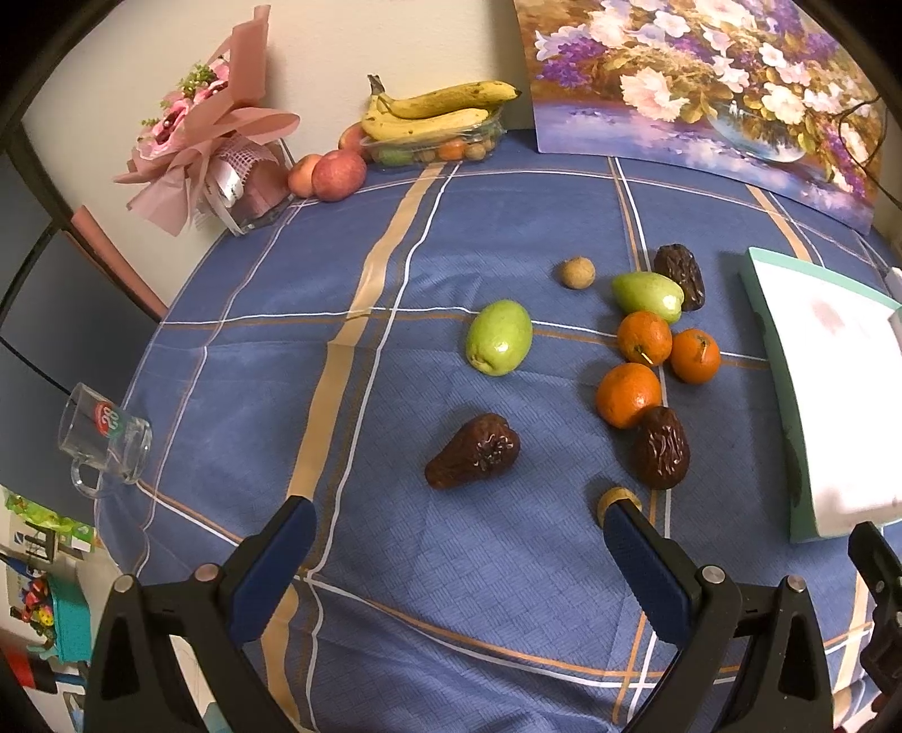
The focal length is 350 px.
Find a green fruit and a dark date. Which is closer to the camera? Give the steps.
Green fruit: pixel (499, 344), depth ≈ 19.9 cm
Dark date: pixel (475, 451), depth ≈ 17.7 cm
Compare the depths: 17.7 < 19.9
Closer to the camera: dark date
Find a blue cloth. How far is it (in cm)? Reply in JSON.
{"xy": [339, 282], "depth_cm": 30.0}
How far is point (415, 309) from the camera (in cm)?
26.2
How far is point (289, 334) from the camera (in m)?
0.284
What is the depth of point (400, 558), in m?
0.182
